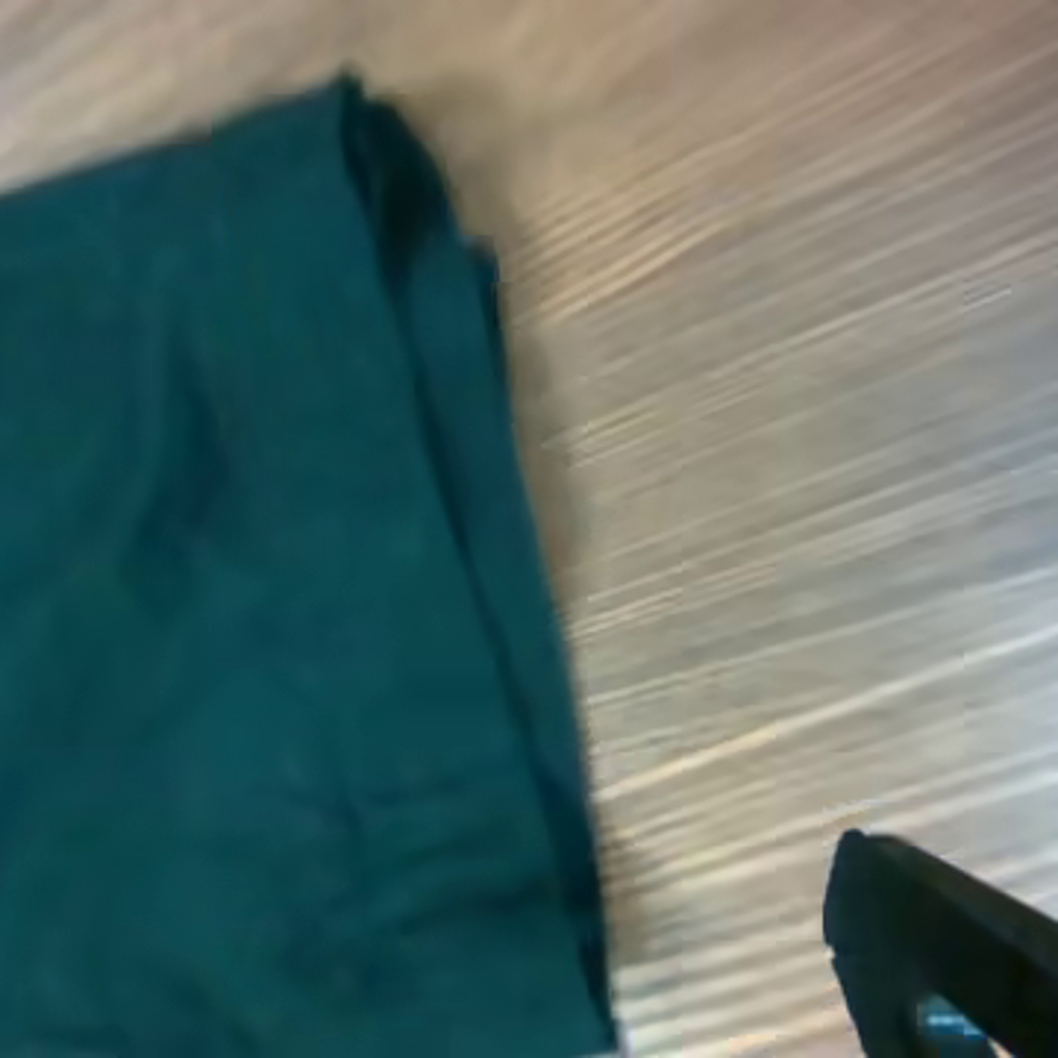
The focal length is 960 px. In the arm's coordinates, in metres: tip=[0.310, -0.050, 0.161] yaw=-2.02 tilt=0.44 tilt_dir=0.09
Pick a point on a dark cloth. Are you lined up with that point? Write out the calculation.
Dark cloth: at (89, 598)
Going straight down, the gripper lands at: (541, 626)
Gap right in the image ~ -0.135 m
Gap up in the image ~ 0.003 m
Image right, in the arm's axes = (cos(yaw), sin(yaw)) = (cos(-2.02), sin(-2.02)) = (-0.434, -0.901)
Image up, in the arm's axes = (-sin(yaw), cos(yaw)) = (0.901, -0.434)
Move = gap right * image right + gap up * image up = -0.135 * (-0.434, -0.901) + 0.003 * (0.901, -0.434) = (0.061, 0.120) m
Goal = tip + move = (0.310, -0.050) + (0.061, 0.120) = (0.371, 0.070) m
Distance to move = sqrt(0.061**2 + 0.120**2) = 0.135 m
Lined up (within 0.02 m)? 0.135 >= 0.02, so no
